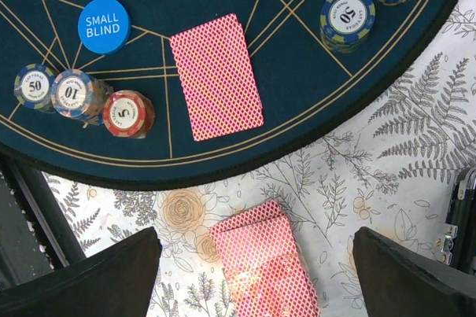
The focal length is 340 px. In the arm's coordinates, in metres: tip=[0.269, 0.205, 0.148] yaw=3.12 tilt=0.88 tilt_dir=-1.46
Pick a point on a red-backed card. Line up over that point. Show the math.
Red-backed card: at (208, 47)
Spot straight below the gripper: (283, 215)
Gap right in the picture ≈ -0.064 m
Gap up in the picture ≈ 0.144 m
Picture right, in the arm's axes = (cos(yaw), sin(yaw)) = (cos(3.12), sin(3.12)) = (-1.000, 0.022)
Picture up, in the arm's axes = (-sin(yaw), cos(yaw)) = (-0.022, -1.000)
Move = gap right × picture right + gap up × picture up = -0.064 × (-1.000, 0.022) + 0.144 × (-0.022, -1.000) = (0.061, -0.145) m
Goal = tip + move = (0.269, 0.205) + (0.061, -0.145) = (0.330, 0.060) m
Distance to move = √(0.061² + (-0.145)²) = 0.157 m
Lined up before the move (within 0.02 m)? 0.157 ≥ 0.02, so no
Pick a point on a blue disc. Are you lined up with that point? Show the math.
Blue disc: at (105, 23)
Spot straight below the gripper: (283, 215)
Gap right in the picture ≈ -0.160 m
Gap up in the picture ≈ 0.172 m
Picture right, in the arm's axes = (cos(yaw), sin(yaw)) = (cos(3.12), sin(3.12)) = (-1.000, 0.022)
Picture up, in the arm's axes = (-sin(yaw), cos(yaw)) = (-0.022, -1.000)
Move = gap right × picture right + gap up × picture up = -0.160 × (-1.000, 0.022) + 0.172 × (-0.022, -1.000) = (0.156, -0.176) m
Goal = tip + move = (0.269, 0.205) + (0.156, -0.176) = (0.425, 0.029) m
Distance to move = √(0.156² + (-0.176)²) = 0.235 m
Lined up (within 0.02 m)? 0.235 ≥ 0.02, so no
